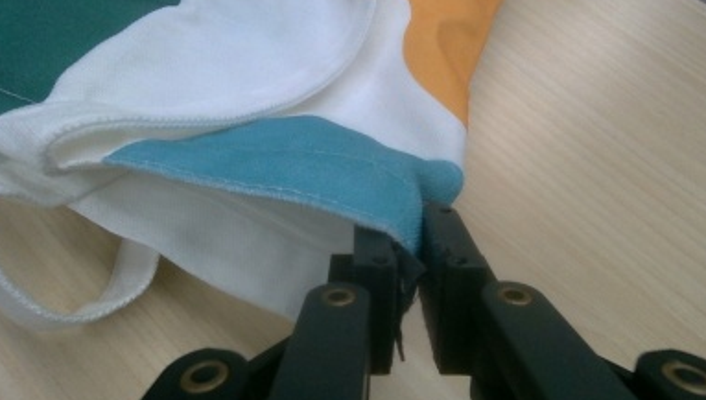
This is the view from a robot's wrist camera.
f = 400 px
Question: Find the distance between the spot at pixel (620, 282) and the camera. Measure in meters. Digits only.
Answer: 0.172

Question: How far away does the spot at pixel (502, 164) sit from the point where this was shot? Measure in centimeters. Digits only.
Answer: 19.4

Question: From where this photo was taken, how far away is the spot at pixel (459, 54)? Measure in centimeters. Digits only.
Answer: 20.1

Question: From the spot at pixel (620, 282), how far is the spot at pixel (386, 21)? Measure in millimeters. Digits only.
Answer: 163

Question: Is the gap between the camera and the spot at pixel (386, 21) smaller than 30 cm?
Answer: Yes

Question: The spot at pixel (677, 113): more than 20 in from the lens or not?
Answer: No

